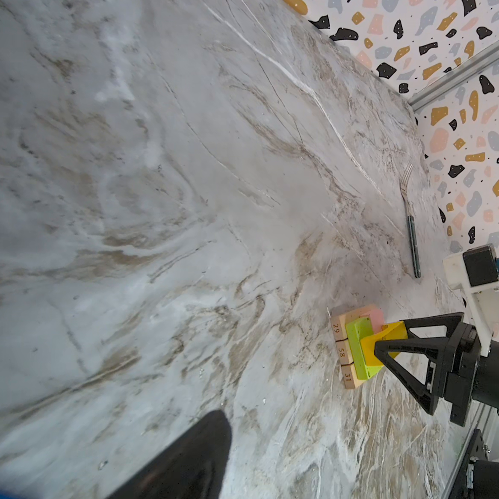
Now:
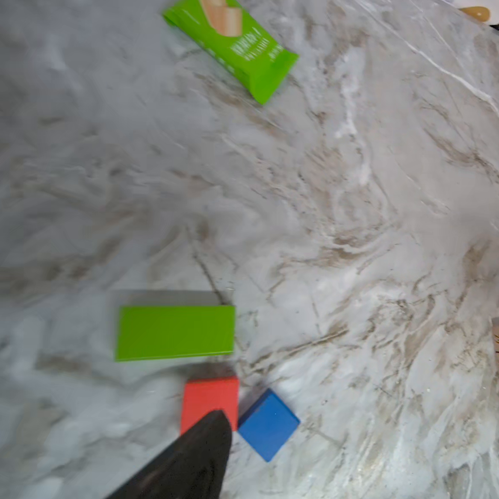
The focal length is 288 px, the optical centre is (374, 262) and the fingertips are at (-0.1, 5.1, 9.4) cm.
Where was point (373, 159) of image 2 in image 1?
[166, 136]
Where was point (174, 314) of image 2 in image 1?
out of view
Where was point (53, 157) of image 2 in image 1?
out of view
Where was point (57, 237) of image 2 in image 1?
out of view
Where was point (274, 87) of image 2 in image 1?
out of view
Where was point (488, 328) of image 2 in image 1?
[327, 320]
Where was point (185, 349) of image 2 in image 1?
out of view
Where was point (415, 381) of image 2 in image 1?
[246, 395]
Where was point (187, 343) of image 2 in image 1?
out of view
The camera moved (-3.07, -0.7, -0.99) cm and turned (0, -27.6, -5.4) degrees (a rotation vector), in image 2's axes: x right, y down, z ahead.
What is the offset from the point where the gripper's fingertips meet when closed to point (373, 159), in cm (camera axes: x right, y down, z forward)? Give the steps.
In image 1: (166, 136)
Lens distortion: small
Without the rotation = (166, 136) rotated by (0, 27.6, 5.4) degrees = (342, 148)
Shift in x = 342 − 373 = -31 px
Pixels from centre = 342 − 374 = -32 px
Depth = (focal length × move right − pixels from centre × move ahead) ÷ shift = (288 × (-3.07) − (-32) × (-0.99)) ÷ (-31) = (-884.16 − 31.68) ÷ (-31) = -915.84 ÷ (-31) = 29.5 cm
Right of the camera ≈ 0.0 cm
Down from the camera ≈ -9.9 cm
Offset = (right, down, depth) − fingertips = (0.0, -9.9, 29.5) − (-0.1, 5.1, 9.4) = (0.1, -15.0, 20.1) cm
Between the fingers? no
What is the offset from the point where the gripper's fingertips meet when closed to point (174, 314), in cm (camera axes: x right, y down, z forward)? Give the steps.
In image 1: out of view, so can't triangulate
Depth ≈ 17.7 cm
Right of the camera ≈ -12.2 cm
Down from the camera ≈ 3.0 cm
Offset = (right, down, depth) − fingertips = (-12.2, 3.0, 17.7) − (-0.1, 5.1, 9.4) = (-12.1, -2.1, 8.3) cm
Between the fingers? no
